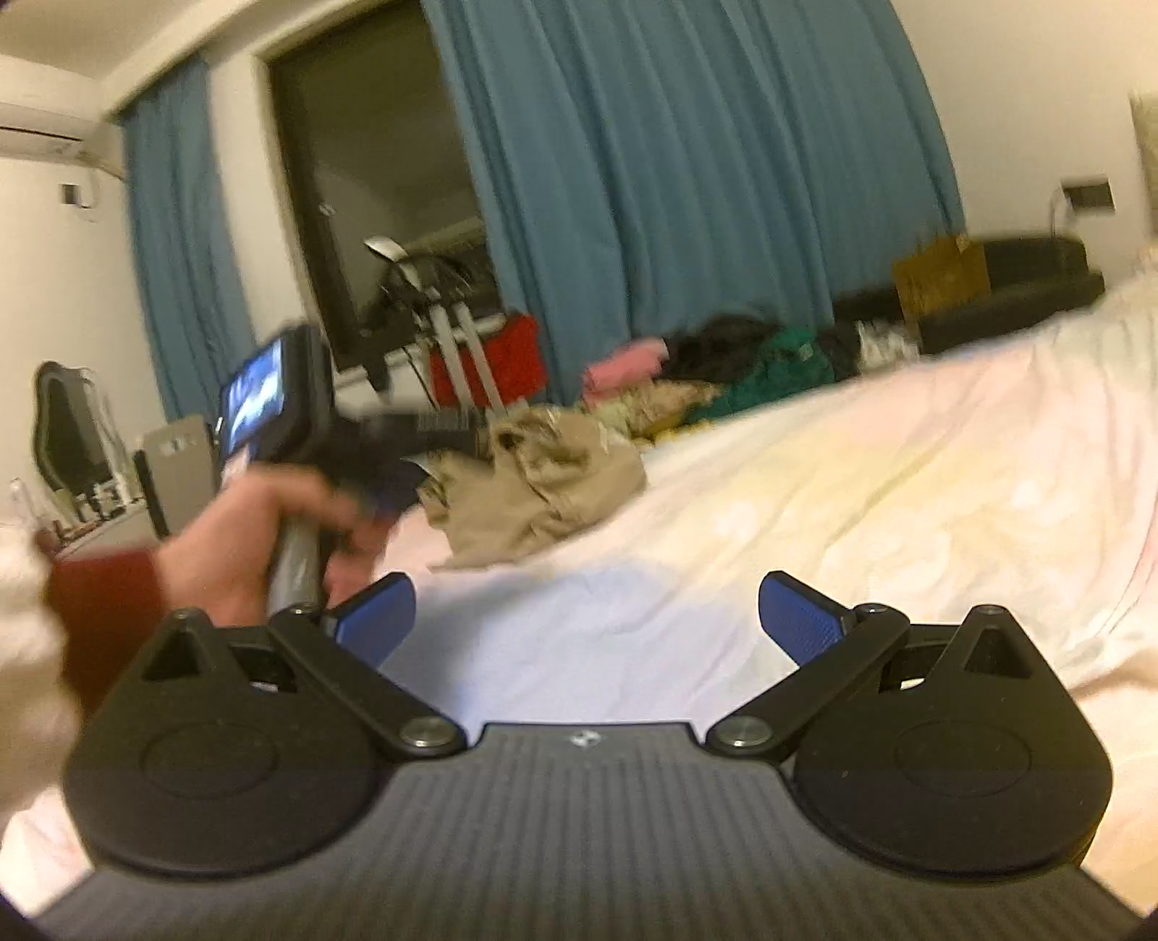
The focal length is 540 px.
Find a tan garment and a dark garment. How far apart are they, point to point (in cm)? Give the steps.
Tan garment: at (561, 472), depth ≈ 54.1 cm
Dark garment: at (717, 354), depth ≈ 132.8 cm
Gap in the image plane ≈ 44.6 cm
Depth gap = 132.8 − 54.1 = 78.7 cm
Total distance = √(gap in the image plane² + depth gap²) = √(44.6² + 78.7²) = 90.5 cm
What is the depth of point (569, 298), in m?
1.505
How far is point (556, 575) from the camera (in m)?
0.432
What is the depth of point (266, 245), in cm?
156.9
